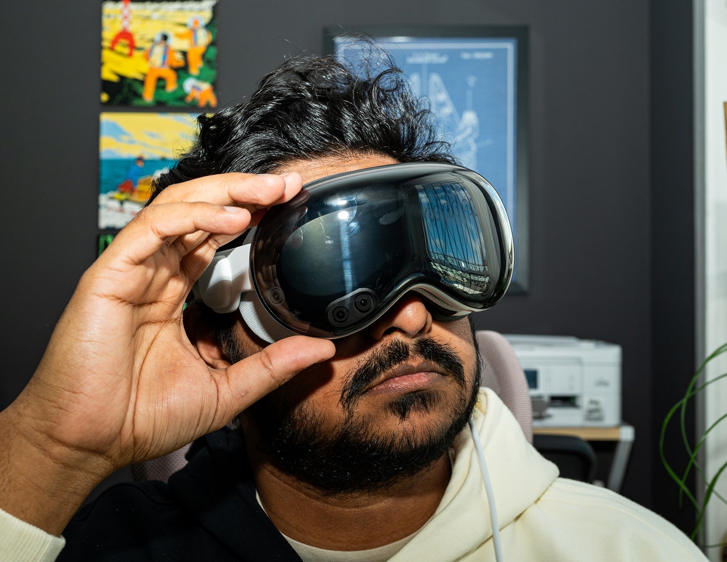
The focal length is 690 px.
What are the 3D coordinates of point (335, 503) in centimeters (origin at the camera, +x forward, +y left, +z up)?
(105, 4, -35)

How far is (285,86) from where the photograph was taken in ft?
4.00

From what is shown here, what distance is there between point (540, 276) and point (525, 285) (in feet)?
0.28

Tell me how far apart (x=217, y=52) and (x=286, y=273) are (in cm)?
263

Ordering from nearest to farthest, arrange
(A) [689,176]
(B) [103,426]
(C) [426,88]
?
(B) [103,426] → (A) [689,176] → (C) [426,88]

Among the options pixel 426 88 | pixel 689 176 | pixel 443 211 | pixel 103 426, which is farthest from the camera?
pixel 426 88

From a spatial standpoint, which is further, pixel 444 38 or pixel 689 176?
pixel 444 38

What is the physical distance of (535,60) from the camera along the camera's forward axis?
3154 millimetres

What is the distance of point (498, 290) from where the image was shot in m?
1.01

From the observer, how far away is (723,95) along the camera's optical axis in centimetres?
240

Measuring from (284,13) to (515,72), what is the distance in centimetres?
110

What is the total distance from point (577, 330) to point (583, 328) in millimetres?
28

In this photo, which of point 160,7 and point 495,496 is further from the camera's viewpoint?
point 160,7

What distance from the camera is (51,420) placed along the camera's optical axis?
0.74m

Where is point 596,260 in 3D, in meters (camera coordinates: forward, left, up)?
(3.12, -1.07, 0.10)

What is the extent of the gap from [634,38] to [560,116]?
0.48m

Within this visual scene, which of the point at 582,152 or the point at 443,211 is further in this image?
the point at 582,152

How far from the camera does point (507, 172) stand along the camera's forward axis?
3.12 m

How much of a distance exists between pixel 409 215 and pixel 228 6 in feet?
8.86

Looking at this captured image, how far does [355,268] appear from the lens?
886 mm

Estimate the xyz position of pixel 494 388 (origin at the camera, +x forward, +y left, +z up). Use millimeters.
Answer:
(1428, -276, -226)

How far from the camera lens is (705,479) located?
2.16 metres

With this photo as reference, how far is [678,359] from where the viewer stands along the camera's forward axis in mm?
2693
